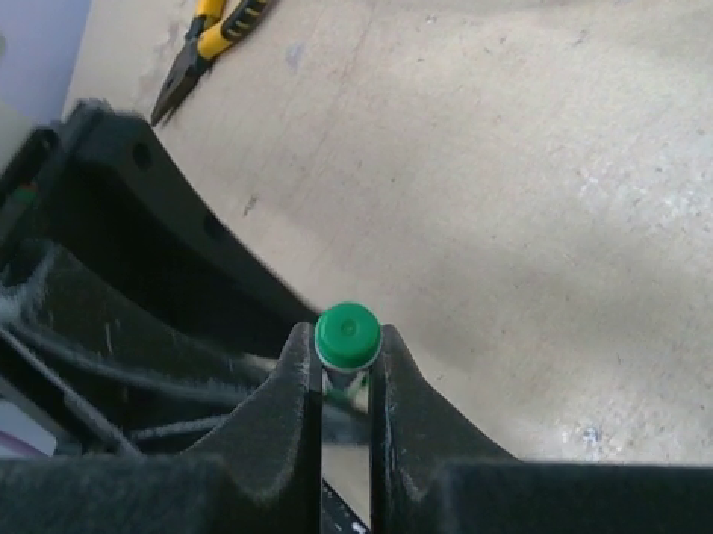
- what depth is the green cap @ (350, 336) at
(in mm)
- 119 millimeters
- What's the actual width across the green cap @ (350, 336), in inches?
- 0.5 inches
